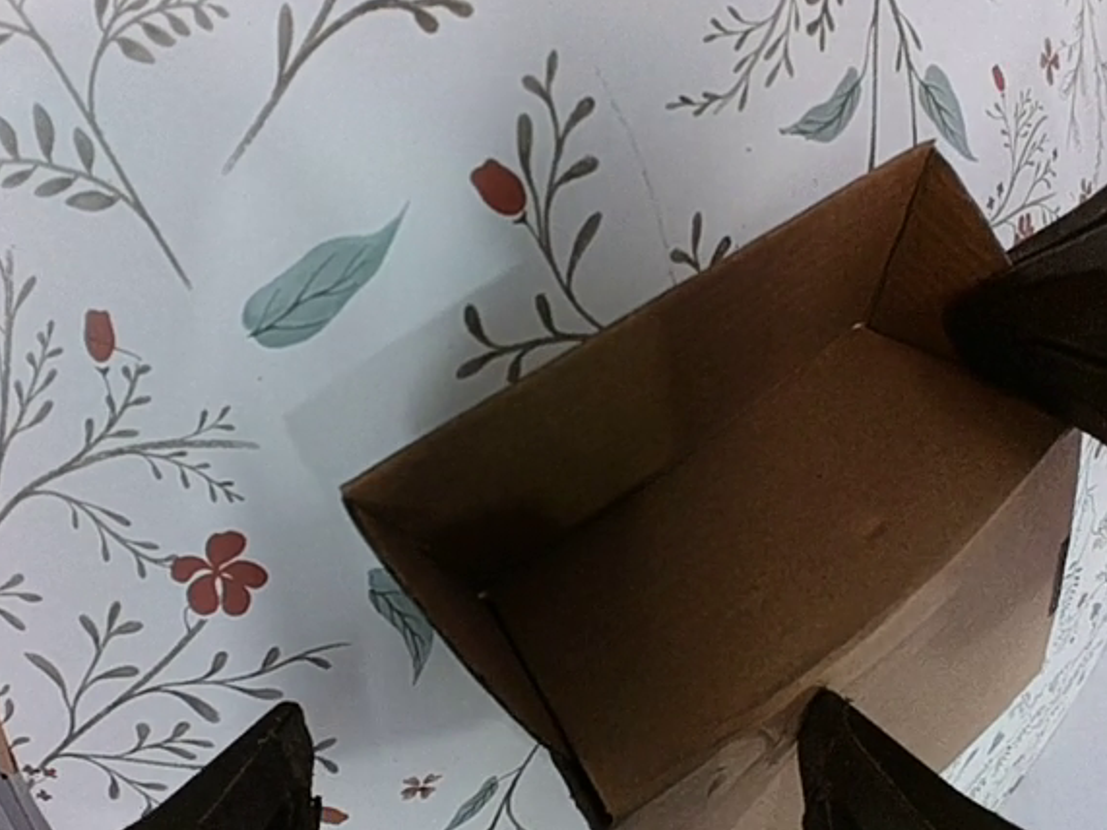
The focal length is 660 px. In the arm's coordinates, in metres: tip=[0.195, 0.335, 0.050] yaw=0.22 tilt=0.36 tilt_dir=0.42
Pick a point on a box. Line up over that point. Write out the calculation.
Box: at (759, 499)
Going straight down, the gripper lands at: (555, 740)
Gap right in the picture ≈ 0.045 m
Gap up in the picture ≈ 0.026 m
Picture right, in the arm's axes = (cos(yaw), sin(yaw)) = (cos(0.22), sin(0.22)) = (0.976, 0.218)
Picture up, in the arm's axes = (-sin(yaw), cos(yaw)) = (-0.218, 0.976)
Move = gap right × picture right + gap up × picture up = 0.045 × (0.976, 0.218) + 0.026 × (-0.218, 0.976) = (0.038, 0.035) m
New position = tip + move = (0.195, 0.335) + (0.038, 0.035) = (0.233, 0.370) m
Length of the move = √(0.038² + 0.035²) = 0.052 m
Lined up already (within 0.02 m)? 0.052 ≥ 0.02, so no
